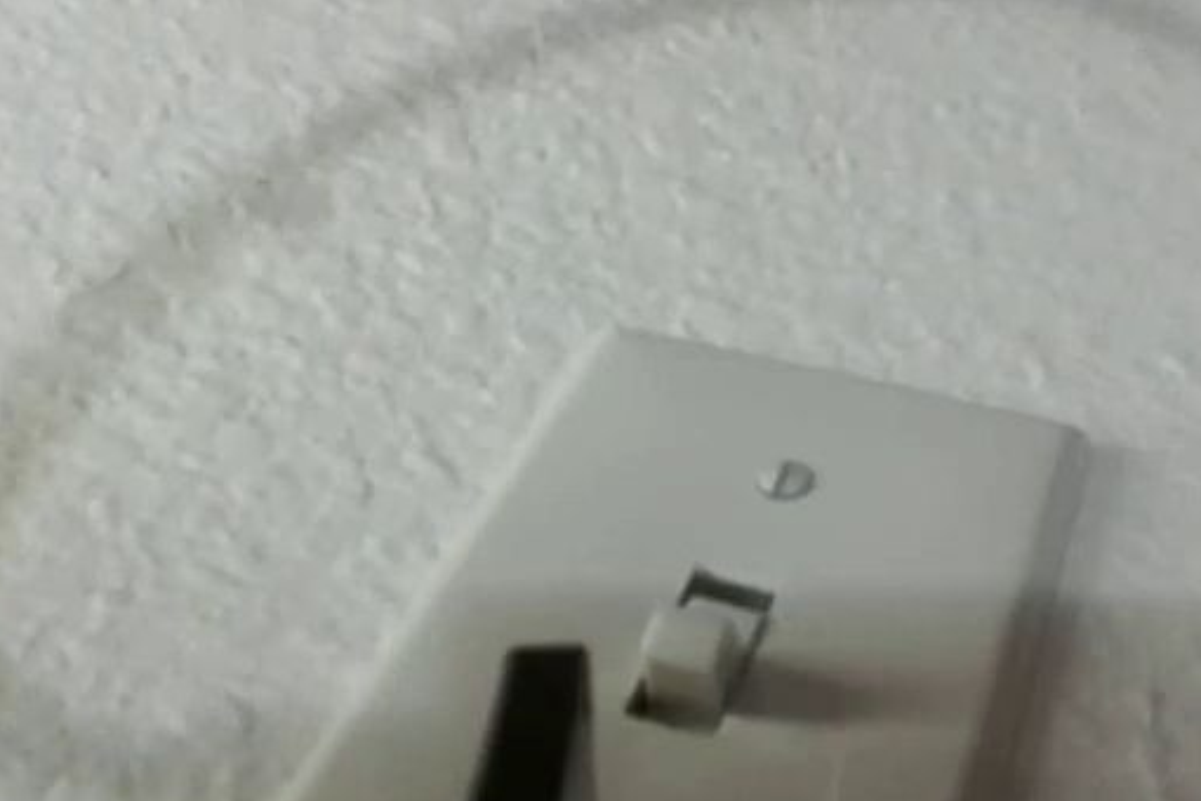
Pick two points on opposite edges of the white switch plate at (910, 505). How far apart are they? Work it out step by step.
True size ~ 6.7 cm
Edge pixels: (434, 588), (1004, 752)
Size in the image = sqrt((1004 - 434)**2 + (752 - 588)**2) = 593 px
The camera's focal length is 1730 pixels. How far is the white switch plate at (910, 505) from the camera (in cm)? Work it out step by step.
Depth = focal length * true size / size in the image = 1730 * 6.7 / 593 = 19.5 cm
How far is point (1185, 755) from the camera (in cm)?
18.9
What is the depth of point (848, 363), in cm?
24.2
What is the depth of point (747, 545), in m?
0.20
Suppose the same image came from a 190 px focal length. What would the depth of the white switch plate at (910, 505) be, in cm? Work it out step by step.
Depth = focal length * true size / size in the image = 190 * 6.7 / 593 = 2.1 cm
